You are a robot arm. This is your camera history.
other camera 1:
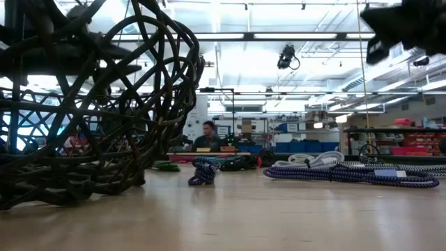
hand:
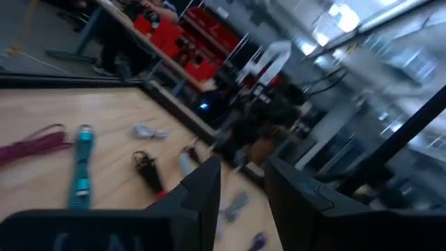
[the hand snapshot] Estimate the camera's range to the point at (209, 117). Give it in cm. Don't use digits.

Three hundred sixty-three centimetres

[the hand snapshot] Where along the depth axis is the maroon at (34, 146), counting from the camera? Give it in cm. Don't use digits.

Twenty-eight centimetres

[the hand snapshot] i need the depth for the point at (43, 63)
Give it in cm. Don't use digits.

Two hundred fourteen centimetres

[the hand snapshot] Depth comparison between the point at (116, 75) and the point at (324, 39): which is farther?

The point at (324, 39)

